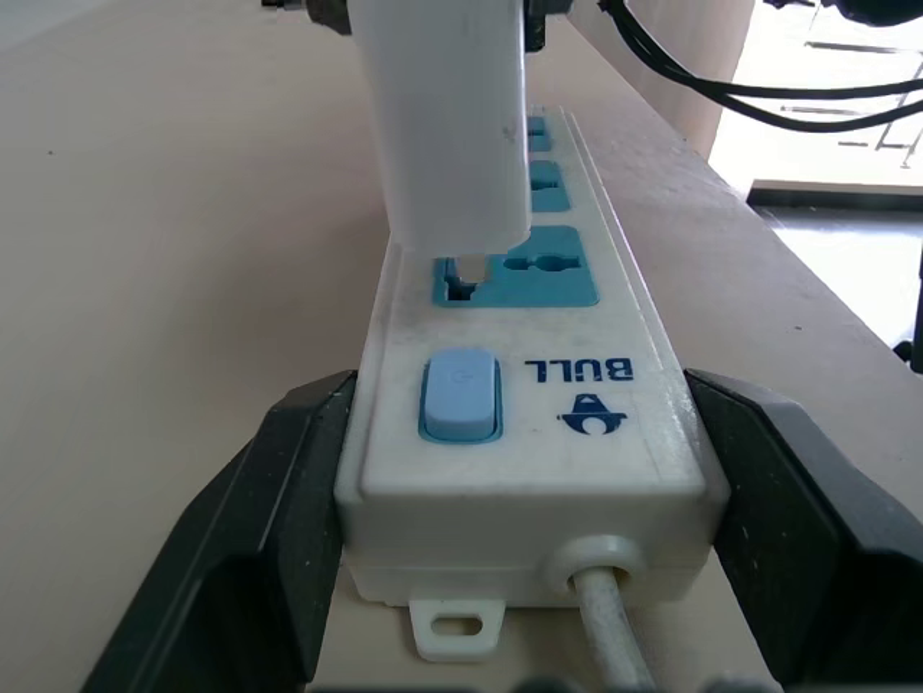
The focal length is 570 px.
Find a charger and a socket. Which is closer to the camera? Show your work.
Charger: pixel (442, 124), depth ≈ 7.6 cm
Socket: pixel (517, 275), depth ≈ 12.1 cm
Compare the depths: 7.6 < 12.1
Closer: charger
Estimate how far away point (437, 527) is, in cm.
8.2
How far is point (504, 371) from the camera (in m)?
0.097
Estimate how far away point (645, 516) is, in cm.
8.0
